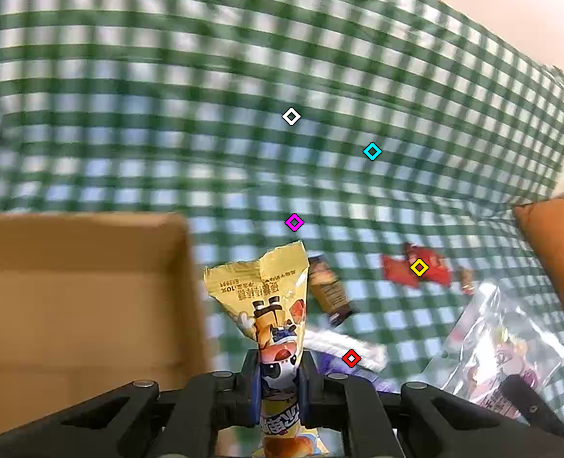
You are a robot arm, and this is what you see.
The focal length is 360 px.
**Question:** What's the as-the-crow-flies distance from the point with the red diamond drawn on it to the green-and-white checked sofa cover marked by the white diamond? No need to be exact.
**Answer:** 419 mm.

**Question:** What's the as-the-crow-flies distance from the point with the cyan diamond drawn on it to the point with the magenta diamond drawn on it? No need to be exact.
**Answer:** 232 mm.

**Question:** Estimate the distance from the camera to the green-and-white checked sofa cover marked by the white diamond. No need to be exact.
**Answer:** 625 mm.

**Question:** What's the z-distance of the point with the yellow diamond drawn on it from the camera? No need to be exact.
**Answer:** 656 mm.

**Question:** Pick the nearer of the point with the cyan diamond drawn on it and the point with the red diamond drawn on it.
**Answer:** The point with the red diamond drawn on it.

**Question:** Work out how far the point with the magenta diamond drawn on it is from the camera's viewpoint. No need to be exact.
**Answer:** 629 mm.

